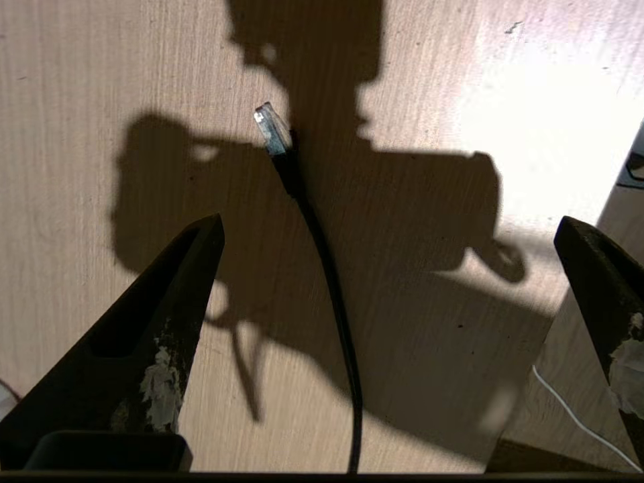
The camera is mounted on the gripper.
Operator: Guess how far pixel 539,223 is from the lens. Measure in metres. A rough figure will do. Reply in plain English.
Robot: Relative to the camera, pixel 539,223 sits at a depth of 0.21 m.
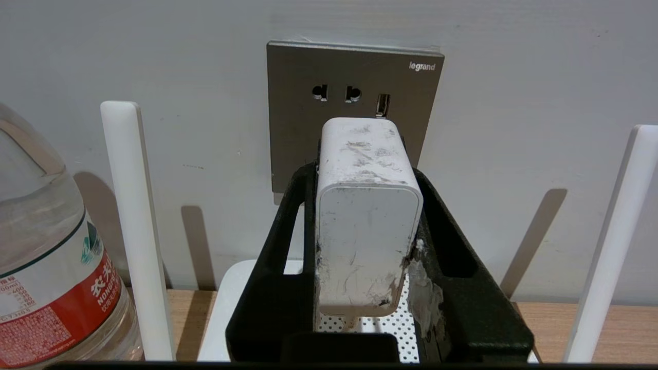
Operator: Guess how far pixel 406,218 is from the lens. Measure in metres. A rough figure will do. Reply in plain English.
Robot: Relative to the camera, pixel 406,218 sits at a depth of 0.10 m.
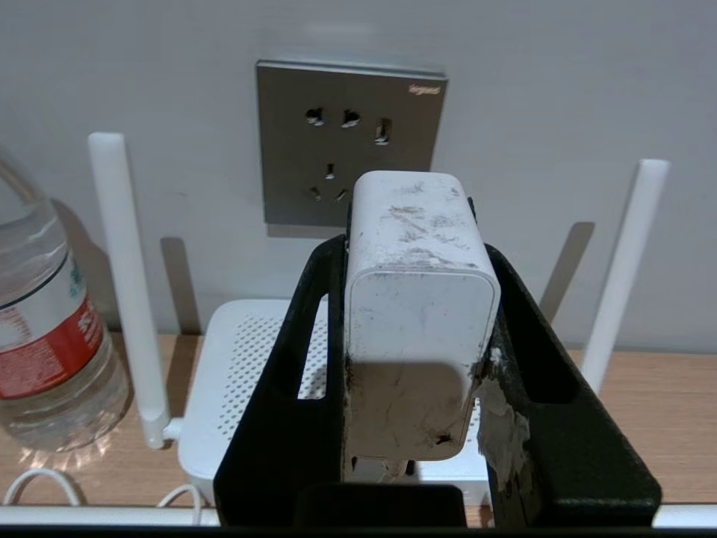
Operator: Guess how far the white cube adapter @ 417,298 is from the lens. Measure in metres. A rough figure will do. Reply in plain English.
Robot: Relative to the camera, the white cube adapter @ 417,298 sits at a depth of 0.10 m.
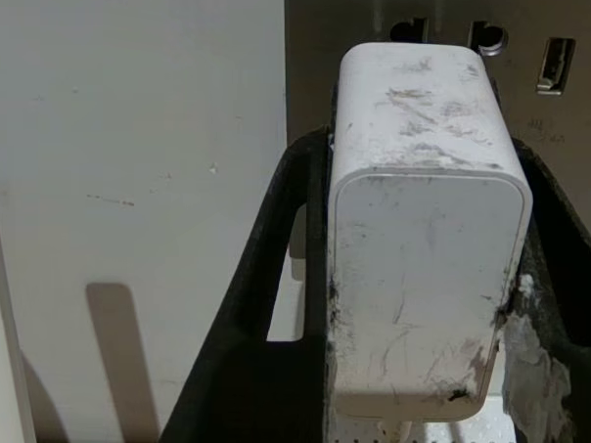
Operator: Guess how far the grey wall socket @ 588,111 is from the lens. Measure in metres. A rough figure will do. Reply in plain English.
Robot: Relative to the camera, the grey wall socket @ 588,111 sits at a depth of 0.14 m.
